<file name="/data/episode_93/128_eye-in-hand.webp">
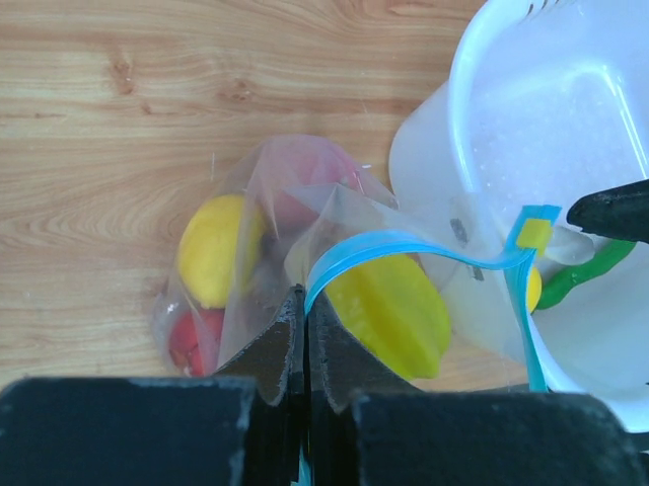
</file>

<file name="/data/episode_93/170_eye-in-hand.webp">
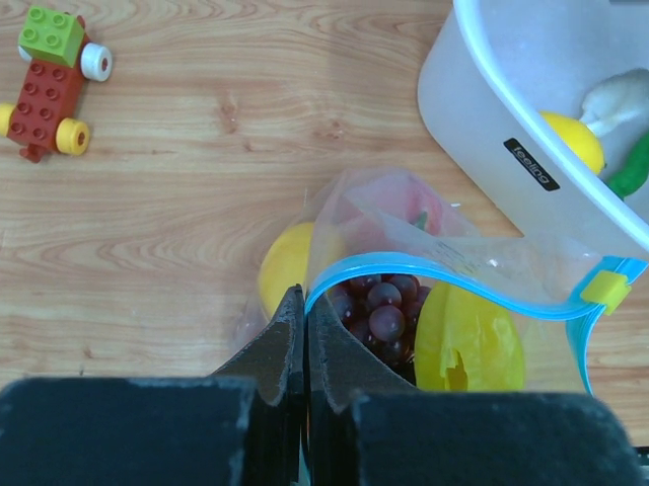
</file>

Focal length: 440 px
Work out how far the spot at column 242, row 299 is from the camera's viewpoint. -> 35.1 centimeters
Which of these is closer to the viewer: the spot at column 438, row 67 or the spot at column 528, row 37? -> The spot at column 438, row 67
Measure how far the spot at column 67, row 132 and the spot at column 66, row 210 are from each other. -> 6.1 centimeters
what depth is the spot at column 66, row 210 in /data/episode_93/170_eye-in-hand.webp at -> 34.0 centimeters
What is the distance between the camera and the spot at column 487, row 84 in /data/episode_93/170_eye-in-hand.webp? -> 26.1 centimeters
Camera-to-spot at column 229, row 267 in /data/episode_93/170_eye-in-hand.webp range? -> 35.3 centimeters
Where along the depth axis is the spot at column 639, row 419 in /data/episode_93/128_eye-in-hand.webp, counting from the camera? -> 27.2 centimeters
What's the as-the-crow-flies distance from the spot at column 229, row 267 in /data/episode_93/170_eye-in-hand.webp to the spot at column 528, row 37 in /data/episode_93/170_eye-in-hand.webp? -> 34.4 centimeters
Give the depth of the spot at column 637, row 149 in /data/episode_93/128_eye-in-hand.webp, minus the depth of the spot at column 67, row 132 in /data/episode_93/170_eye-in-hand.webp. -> 15.3 centimeters
